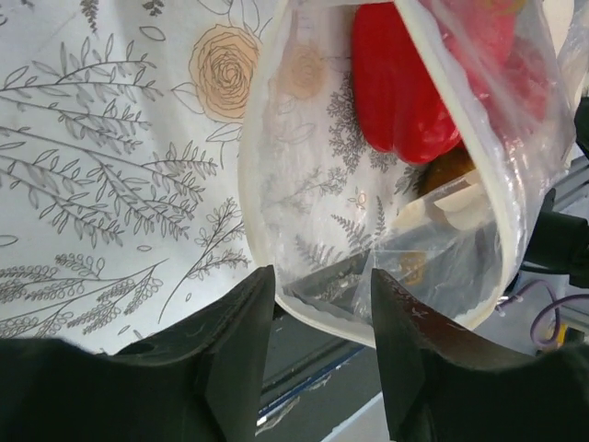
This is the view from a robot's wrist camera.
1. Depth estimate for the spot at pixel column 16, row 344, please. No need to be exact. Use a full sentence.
Relative to the camera, the spot at pixel column 16, row 344 sits at a depth of 4cm.
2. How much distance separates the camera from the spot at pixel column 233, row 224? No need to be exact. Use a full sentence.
Looking through the camera, the spot at pixel column 233, row 224 is about 20cm away.
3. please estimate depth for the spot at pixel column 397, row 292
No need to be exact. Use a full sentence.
The distance from the camera to the spot at pixel column 397, row 292 is 11cm.
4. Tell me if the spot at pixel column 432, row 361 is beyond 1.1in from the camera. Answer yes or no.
Yes
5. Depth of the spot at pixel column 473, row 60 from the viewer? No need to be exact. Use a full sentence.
Measured from the camera, the spot at pixel column 473, row 60 is 12cm away.
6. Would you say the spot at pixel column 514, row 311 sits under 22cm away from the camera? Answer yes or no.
No
